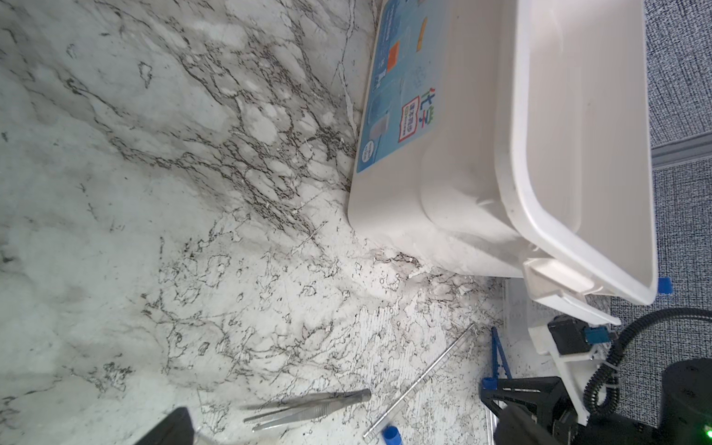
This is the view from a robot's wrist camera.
### Which one is farther, camera-wise: the surface at (80, 376) or the surface at (316, 177)?
surface at (316, 177)

### From where the camera is, is the surface at (3, 82) the more distant one compared to the surface at (250, 97)? Write 1 for yes and 0 for no.
0

### Identify whichever of the surface at (602, 240) and the surface at (447, 98) lies farther from the camera.
surface at (602, 240)

